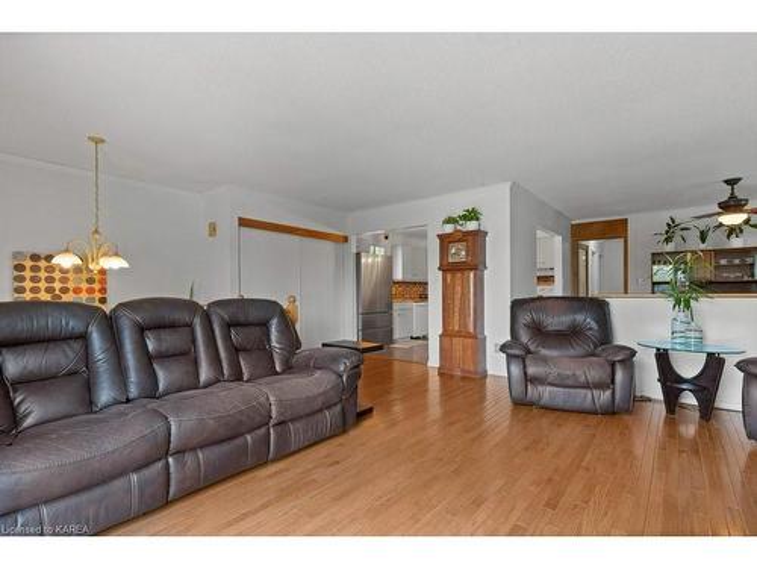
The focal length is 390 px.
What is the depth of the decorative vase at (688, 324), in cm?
347.9
